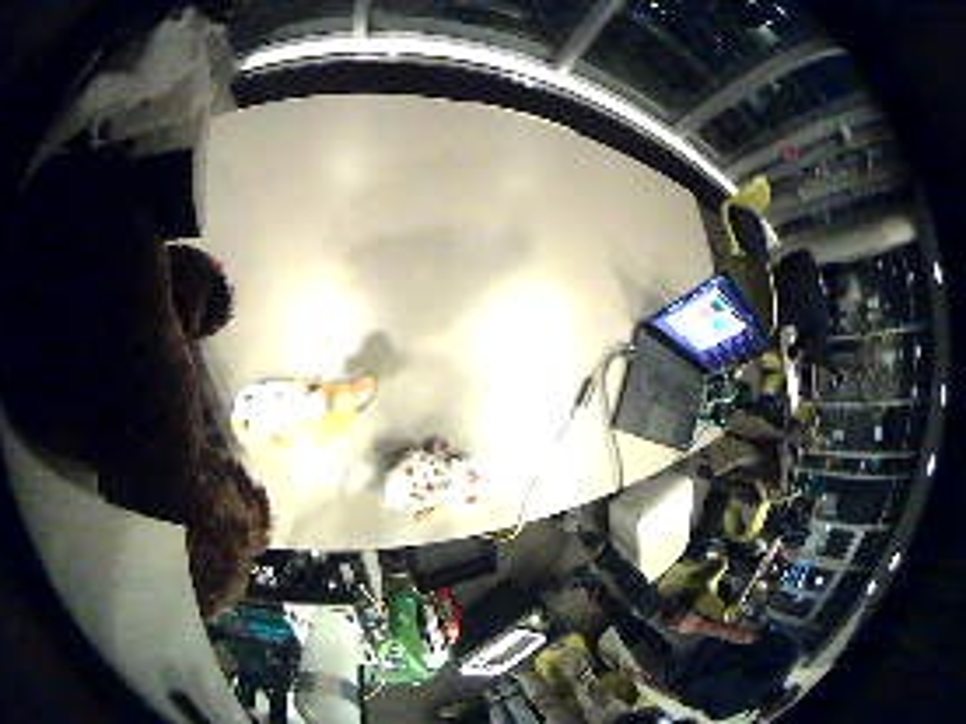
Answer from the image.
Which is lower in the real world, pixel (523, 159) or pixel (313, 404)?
pixel (523, 159)
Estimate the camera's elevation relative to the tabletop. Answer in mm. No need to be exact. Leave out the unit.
433
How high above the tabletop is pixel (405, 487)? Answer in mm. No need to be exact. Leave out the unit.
73
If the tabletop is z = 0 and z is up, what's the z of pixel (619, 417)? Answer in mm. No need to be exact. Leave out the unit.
16
